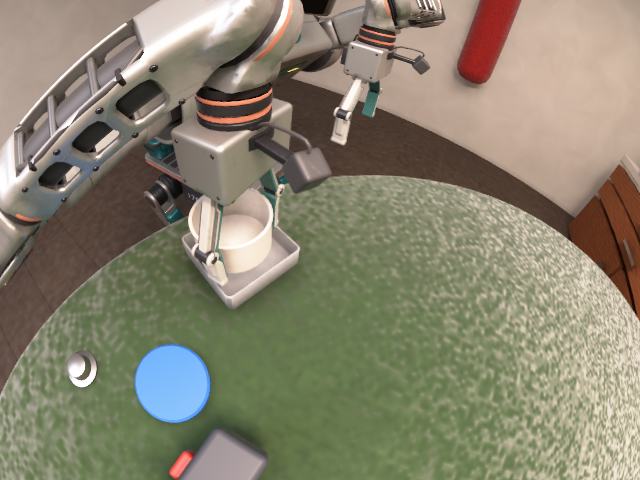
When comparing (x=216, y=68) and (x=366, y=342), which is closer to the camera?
(x=216, y=68)

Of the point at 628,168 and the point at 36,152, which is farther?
the point at 628,168

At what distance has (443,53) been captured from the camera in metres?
1.942

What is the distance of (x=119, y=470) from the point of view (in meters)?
0.209

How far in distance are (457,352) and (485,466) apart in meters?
0.189

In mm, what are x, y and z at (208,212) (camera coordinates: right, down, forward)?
(-102, -25, 248)

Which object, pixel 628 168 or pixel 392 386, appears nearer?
pixel 392 386

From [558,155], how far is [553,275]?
2.339 metres

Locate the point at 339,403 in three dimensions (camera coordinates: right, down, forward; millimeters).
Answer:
(25, 206, 321)

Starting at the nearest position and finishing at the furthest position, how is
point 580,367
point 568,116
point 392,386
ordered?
point 392,386 < point 580,367 < point 568,116

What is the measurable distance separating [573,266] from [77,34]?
12.478ft

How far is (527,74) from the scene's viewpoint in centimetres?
166.4

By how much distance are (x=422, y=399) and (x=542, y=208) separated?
8.723 feet

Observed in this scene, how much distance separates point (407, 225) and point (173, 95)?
46.1 cm

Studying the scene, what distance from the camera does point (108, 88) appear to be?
12.2cm

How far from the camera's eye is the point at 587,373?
14.38 inches

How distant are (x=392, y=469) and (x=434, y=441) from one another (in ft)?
0.228

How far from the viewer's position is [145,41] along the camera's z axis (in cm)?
12.0

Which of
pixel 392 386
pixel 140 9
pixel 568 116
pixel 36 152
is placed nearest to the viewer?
pixel 36 152

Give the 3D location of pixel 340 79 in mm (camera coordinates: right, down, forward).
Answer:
(207, -1618, 2585)

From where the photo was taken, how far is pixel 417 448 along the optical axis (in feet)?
0.950

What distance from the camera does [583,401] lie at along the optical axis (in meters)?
0.327

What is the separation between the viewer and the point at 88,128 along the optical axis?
0.141m
